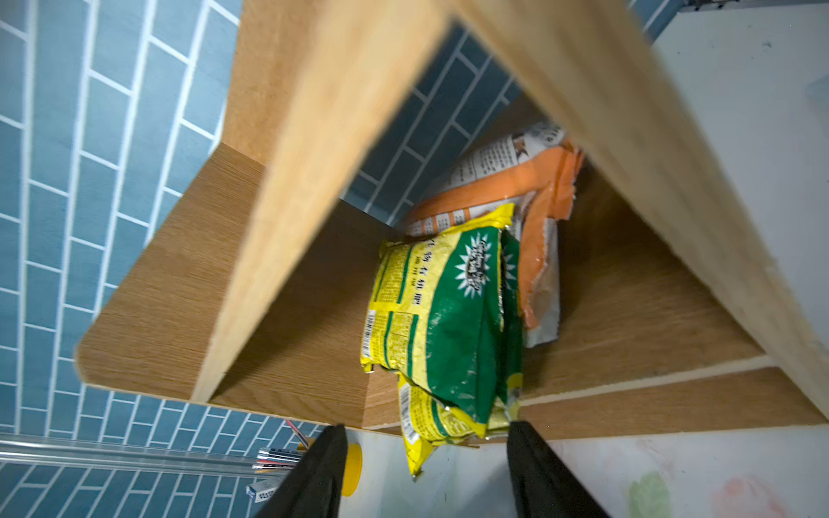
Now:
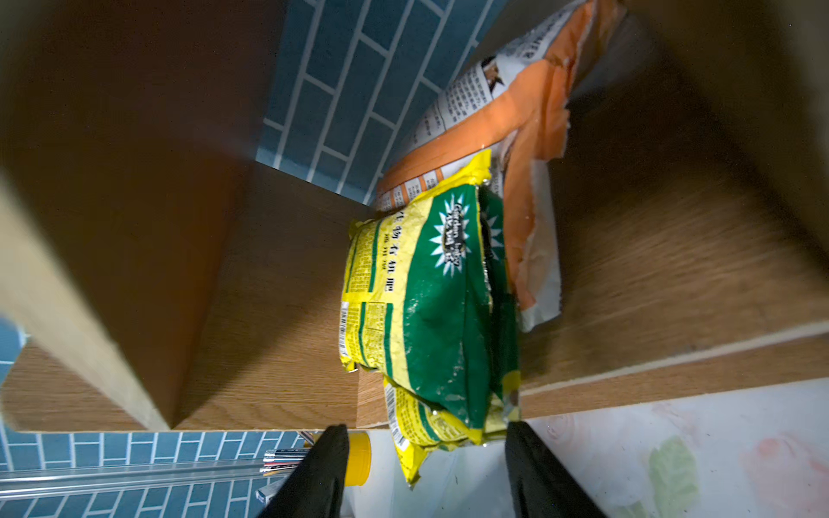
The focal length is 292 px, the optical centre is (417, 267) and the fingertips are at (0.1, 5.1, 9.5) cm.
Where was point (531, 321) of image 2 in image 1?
[534, 339]
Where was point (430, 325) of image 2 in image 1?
[449, 335]
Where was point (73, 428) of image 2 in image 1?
[128, 388]
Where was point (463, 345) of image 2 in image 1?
[477, 355]
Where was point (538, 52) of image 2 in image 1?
[556, 139]
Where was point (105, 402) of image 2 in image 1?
[156, 369]
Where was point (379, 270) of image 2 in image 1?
[408, 286]
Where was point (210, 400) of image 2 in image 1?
[240, 382]
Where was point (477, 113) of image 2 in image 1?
[504, 171]
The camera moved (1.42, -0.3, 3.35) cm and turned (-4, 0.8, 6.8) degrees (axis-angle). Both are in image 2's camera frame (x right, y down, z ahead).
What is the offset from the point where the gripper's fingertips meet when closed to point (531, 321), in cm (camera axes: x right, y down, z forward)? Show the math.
In image 1: (534, 339)
Lens distortion: small, but non-square pixels can throw off triangulation
Estimated depth ≈ 10.7 cm
Right of the camera ≈ 4.2 cm
Down from the camera ≈ 1.8 cm
Offset = (right, down, depth) − fingertips = (4.2, 1.8, 10.7) − (0.1, 5.1, 9.5) = (4.1, -3.3, 1.2) cm
If I closed now, would that point be between the fingertips? no
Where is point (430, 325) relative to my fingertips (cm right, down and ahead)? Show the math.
In image 1: (449, 335)
Lens distortion: small
Without the rotation = (449, 335) rotated by (4, -0.8, -6.8) degrees = (451, 310)
Parallax in x = 451 − 430 = 21 px
Pixels from centre = 451 − 417 = 34 px
Depth = (focal length × move right − pixels from centre × move ahead) / parallax = (292 × 1.42 − 34 × 3.35) / 21 = (414.64 − 113.9) / 21 = 300.74 / 21 = 14.3 cm
Right of the camera = (x − centre x) × depth / focal length = (430 − 417) × 14.3 / 292 = 0.6 cm
Down from the camera = (y − centre y) × depth / focal length = (325 − 267) × 14.3 / 292 = 2.8 cm
Offset = (right, down, depth) − fingertips = (0.6, 2.8, 14.3) − (0.1, 5.1, 9.5) = (0.5, -2.3, 4.8) cm
If I closed now, would that point be between the fingertips? no
